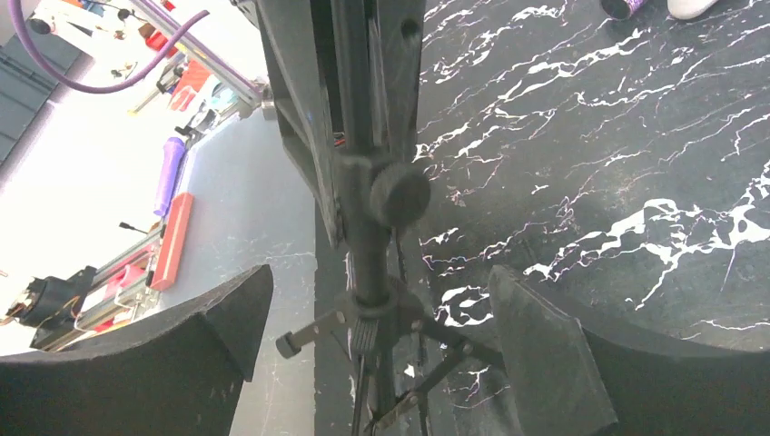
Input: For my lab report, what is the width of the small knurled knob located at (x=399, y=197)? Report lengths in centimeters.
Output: 2.1
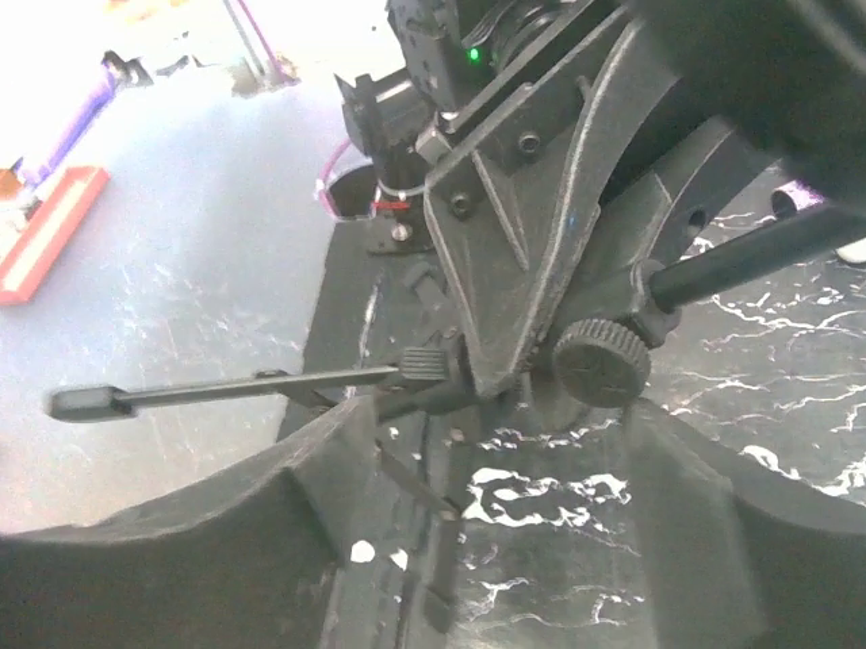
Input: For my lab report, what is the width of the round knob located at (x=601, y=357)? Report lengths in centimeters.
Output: 2.2
